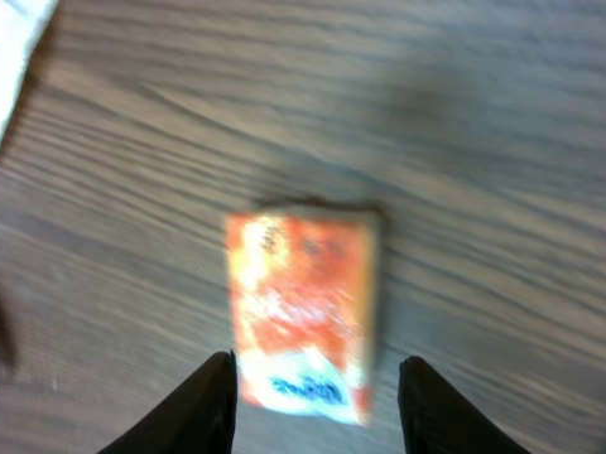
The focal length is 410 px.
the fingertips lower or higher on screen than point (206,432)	higher
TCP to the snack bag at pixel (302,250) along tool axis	0.048 meters
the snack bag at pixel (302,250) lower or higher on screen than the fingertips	higher
